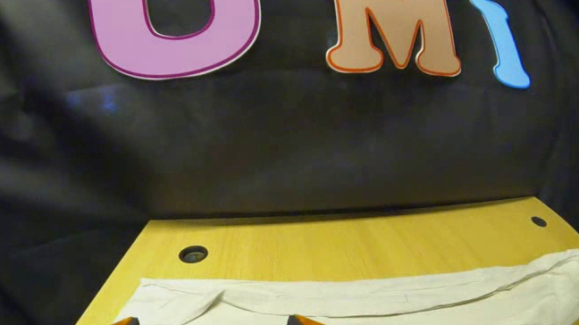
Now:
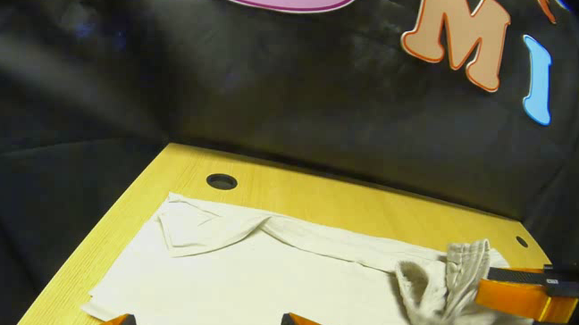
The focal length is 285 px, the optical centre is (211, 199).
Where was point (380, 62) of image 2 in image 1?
[316, 90]
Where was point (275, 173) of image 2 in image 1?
[248, 232]
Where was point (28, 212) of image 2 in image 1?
[43, 302]
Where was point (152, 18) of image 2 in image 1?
[86, 115]
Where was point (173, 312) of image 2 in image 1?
out of view
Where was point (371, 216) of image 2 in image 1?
[348, 253]
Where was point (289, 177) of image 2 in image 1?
[261, 231]
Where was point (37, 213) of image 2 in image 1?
[51, 301]
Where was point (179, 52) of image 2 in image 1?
[120, 141]
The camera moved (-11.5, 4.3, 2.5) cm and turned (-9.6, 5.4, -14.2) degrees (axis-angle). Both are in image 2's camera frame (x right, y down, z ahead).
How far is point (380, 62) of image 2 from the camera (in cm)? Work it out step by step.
Match in image 1: (316, 90)
Lens distortion: too large to triangulate
Estimated depth ≈ 37.3 cm
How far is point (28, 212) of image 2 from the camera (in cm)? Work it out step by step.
Match in image 1: (43, 302)
Lens distortion: too large to triangulate
Estimated depth ≈ 56.4 cm
